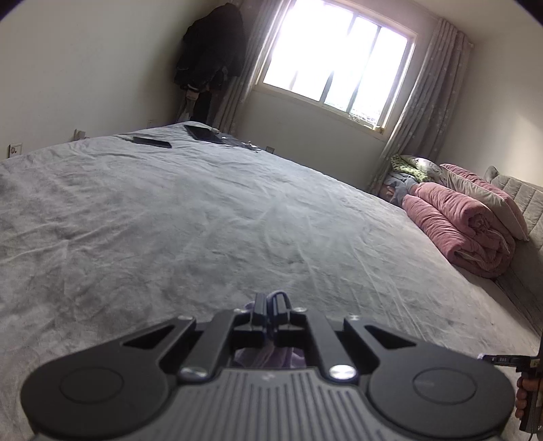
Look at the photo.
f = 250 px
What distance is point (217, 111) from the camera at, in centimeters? 225.3 cm
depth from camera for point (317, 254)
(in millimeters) 530 mm
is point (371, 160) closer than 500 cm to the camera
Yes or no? Yes
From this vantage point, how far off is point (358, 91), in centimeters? 225.3 cm
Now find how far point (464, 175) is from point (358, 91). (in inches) 65.6 in
